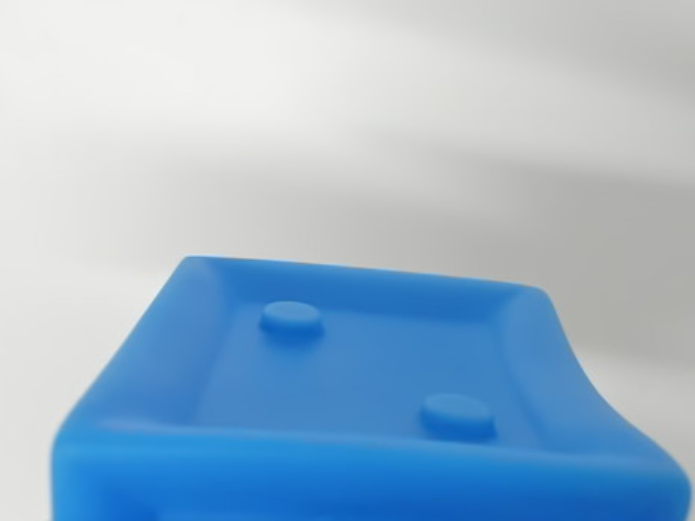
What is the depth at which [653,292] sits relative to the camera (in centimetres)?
23.0

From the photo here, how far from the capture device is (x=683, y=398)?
9.42 inches

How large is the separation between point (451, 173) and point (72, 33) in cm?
11.3

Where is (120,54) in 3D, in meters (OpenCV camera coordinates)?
(-0.063, -0.057, 0.217)

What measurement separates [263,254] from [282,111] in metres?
0.04

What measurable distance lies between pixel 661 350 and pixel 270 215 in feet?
0.42

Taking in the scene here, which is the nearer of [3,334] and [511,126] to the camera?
[511,126]

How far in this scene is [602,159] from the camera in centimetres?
22.0

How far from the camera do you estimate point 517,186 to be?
0.22 metres

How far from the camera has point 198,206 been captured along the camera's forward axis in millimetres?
228

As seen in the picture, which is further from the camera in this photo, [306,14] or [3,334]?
[3,334]

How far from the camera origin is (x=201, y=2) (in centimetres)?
21.2

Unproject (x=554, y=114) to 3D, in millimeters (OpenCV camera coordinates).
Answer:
(59, -42, 217)

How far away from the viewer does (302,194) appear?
0.23 meters

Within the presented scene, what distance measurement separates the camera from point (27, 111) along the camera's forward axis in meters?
0.22

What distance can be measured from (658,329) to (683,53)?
8.2 centimetres

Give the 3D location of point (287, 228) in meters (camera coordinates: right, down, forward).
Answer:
(-0.018, -0.009, 0.228)

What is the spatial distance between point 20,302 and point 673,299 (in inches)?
7.89

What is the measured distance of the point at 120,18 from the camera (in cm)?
21.4

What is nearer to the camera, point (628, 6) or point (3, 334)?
point (628, 6)

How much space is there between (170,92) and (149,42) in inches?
0.56
